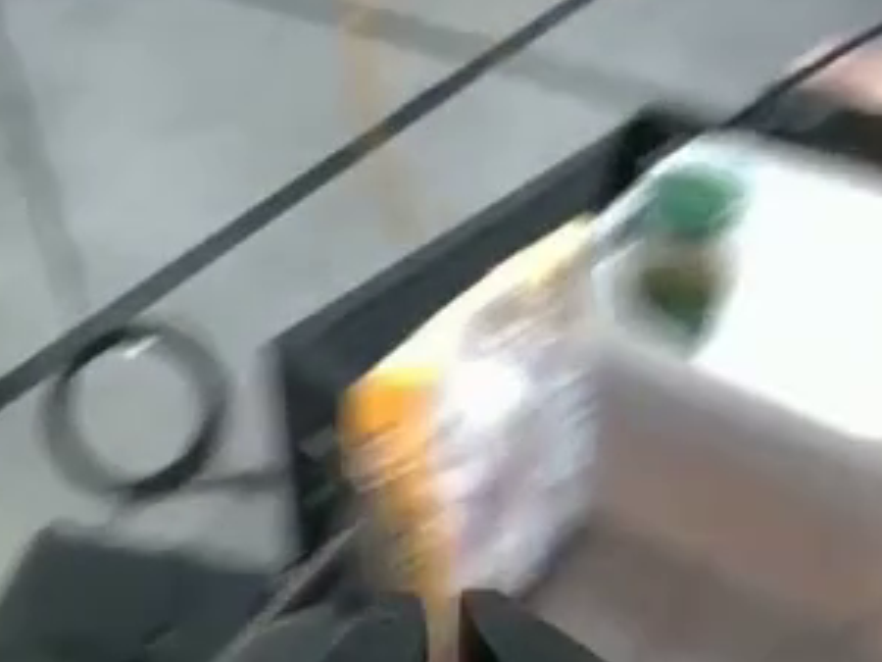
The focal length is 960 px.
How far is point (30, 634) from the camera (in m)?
0.815
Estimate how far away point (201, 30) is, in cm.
289.9
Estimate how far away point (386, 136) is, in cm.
240.1
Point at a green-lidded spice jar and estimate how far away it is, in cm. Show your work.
Position in the image: (695, 195)
Edge pixels: (671, 324), (698, 165)
Size in pixels = sqrt((698 - 671)^2 + (324 - 165)^2) = 161 px
Physical size: about 6.9 cm
Distance = focal length * physical size / size in pixels = 960 * 6.9 / 161 = 41.1 cm
